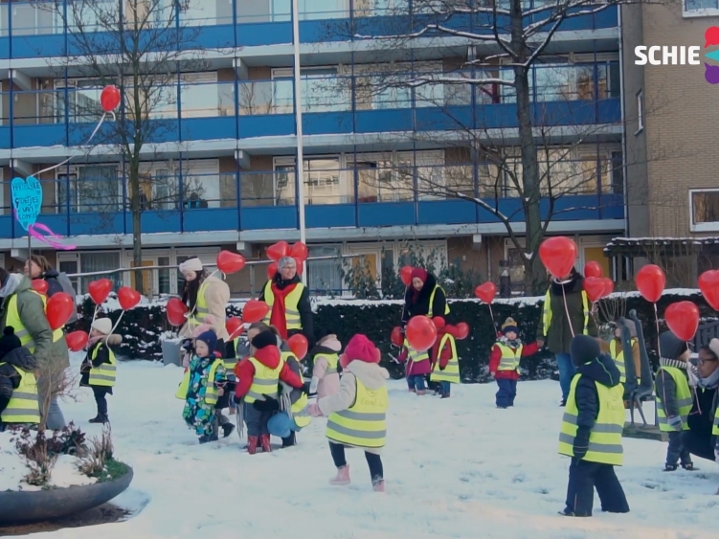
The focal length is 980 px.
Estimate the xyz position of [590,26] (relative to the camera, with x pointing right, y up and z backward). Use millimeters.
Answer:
(6555, 6914, -28045)

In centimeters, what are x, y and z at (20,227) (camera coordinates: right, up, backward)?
(-1036, 129, -2967)

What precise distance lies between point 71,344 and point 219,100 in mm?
19318

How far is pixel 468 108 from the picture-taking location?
90.4 feet

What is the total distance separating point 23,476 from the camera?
6647 millimetres

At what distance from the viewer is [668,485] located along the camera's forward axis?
7777mm

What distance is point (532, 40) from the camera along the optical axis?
28.0 meters

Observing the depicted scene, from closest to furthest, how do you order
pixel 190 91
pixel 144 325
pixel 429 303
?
pixel 429 303 < pixel 144 325 < pixel 190 91

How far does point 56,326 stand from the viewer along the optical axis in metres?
9.35

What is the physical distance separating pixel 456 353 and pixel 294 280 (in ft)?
11.6

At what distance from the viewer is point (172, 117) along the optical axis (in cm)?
2972

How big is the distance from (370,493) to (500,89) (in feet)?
73.0

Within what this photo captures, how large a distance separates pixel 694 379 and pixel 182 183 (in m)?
22.3

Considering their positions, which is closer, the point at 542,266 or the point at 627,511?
the point at 627,511

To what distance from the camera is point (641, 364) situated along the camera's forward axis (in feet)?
33.4

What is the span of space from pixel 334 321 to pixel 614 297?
15.1 ft

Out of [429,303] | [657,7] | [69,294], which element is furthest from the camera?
[657,7]

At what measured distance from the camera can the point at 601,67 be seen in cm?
2796

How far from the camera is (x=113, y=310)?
1921 centimetres

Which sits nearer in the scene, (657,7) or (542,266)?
(542,266)

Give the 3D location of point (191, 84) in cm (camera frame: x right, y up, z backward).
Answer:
(-504, 556, -2935)

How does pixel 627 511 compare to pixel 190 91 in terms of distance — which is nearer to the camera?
pixel 627 511

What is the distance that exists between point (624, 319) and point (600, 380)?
3.98 m
